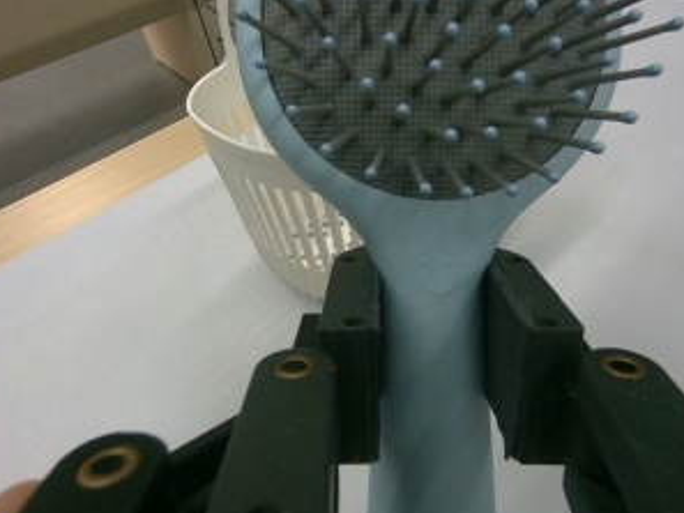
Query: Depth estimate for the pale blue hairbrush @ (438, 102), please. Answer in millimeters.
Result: Roughly 82 millimeters.
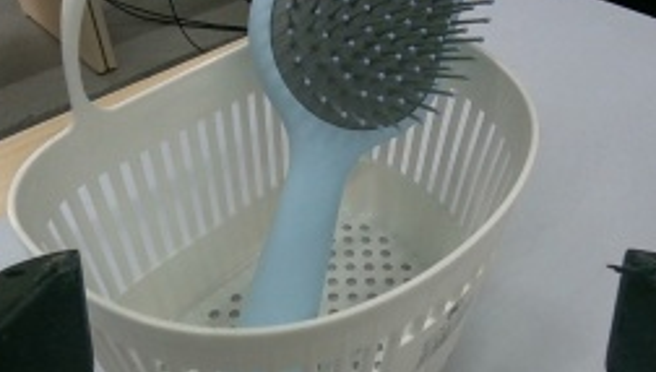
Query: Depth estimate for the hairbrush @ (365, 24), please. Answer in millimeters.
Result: Roughly 179 millimeters.
